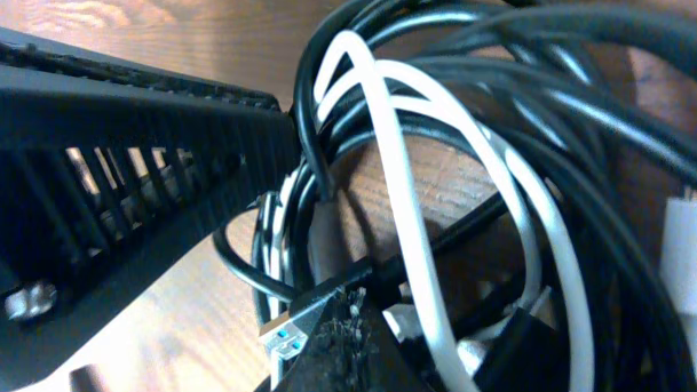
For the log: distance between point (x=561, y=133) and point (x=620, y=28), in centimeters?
1.9 centimetres

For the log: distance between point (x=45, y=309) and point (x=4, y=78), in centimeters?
4.2 centimetres

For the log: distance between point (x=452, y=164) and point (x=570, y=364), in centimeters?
4.9 centimetres

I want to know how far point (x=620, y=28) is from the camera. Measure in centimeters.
6.2 centimetres

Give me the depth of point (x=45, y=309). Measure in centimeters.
7.0 centimetres

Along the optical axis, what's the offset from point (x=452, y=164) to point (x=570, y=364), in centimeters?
-2.6 centimetres

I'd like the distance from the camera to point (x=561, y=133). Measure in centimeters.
7.2 centimetres

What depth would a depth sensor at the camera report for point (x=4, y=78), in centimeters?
6.0 centimetres

